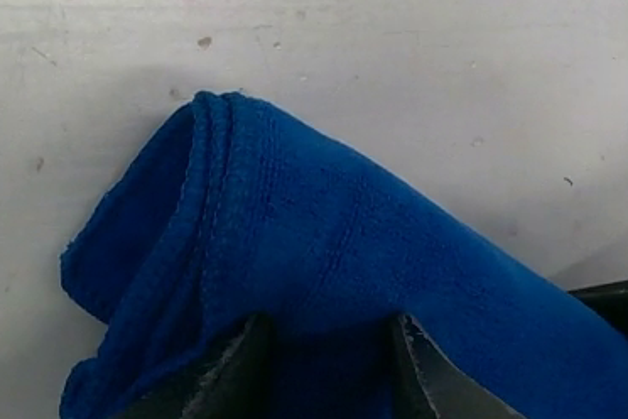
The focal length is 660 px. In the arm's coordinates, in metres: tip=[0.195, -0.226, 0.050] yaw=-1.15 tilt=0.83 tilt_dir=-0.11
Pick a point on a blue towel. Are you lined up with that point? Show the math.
Blue towel: at (243, 213)
Where the gripper would land if lowered vertically: (325, 321)
Offset right in the picture: about -0.017 m
Offset up in the picture: about 0.025 m
Picture right, in the arm's axes = (cos(yaw), sin(yaw)) = (cos(-1.15), sin(-1.15)) = (0.408, -0.913)
Picture up, in the arm's axes = (-sin(yaw), cos(yaw)) = (0.913, 0.408)
Move = offset right * picture right + offset up * picture up = -0.017 * (0.408, -0.913) + 0.025 * (0.913, 0.408) = (0.016, 0.026) m
Goal = tip + move = (0.195, -0.226) + (0.016, 0.026) = (0.211, -0.200) m
Distance to move = sqrt(0.016^2 + 0.026^2) = 0.031 m
Lined up (within 0.02 m)? 0.031 >= 0.02, so no
